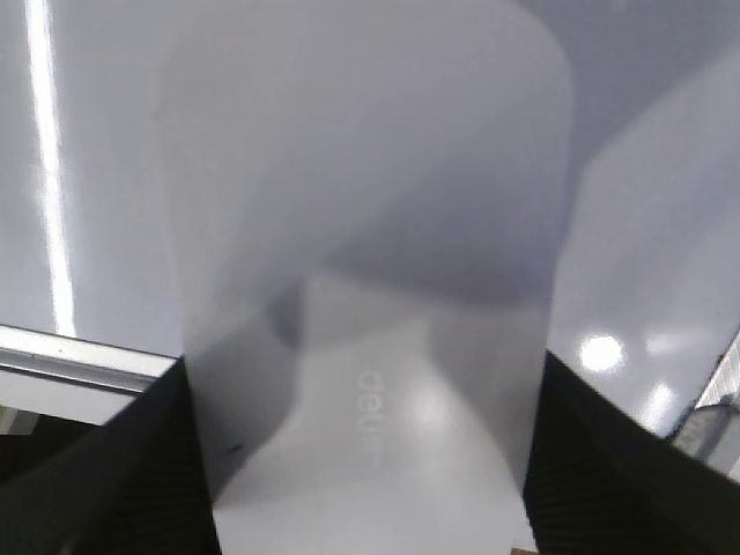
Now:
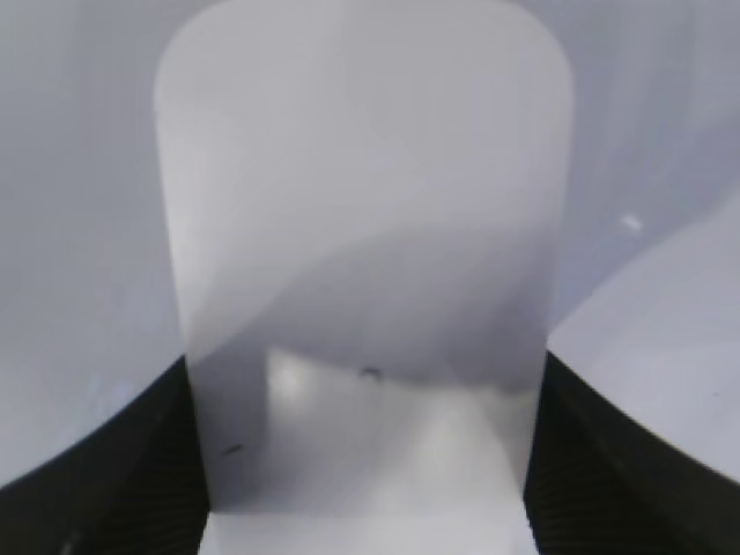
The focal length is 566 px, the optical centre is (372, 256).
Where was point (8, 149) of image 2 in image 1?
out of view
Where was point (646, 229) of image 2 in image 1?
out of view
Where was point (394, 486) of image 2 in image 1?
out of view
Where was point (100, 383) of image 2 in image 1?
out of view
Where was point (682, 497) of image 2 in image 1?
on the gripper
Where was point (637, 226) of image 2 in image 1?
out of view
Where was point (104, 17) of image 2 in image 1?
out of view
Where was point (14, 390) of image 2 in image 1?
out of view
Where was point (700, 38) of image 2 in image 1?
out of view
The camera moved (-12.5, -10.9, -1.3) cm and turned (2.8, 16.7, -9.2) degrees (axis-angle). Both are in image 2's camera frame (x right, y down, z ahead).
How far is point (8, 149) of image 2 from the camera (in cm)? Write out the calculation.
Same point in image 1: out of view, so can't triangulate
Depth ≈ 11.2 cm
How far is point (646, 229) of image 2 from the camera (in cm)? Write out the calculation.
Same point in image 1: out of view, so can't triangulate
Depth ≈ 13.2 cm
